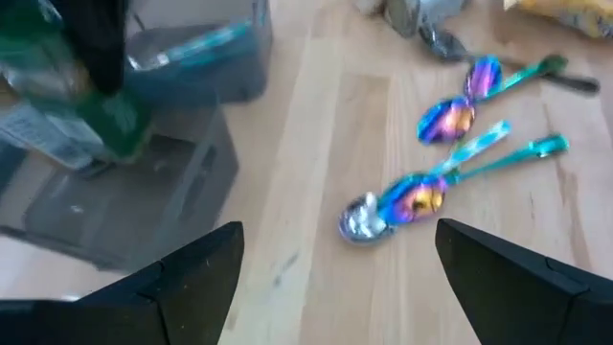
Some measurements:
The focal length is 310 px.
The spoons located at column 420, row 192 sits 144 mm from the gripper's fingertips.
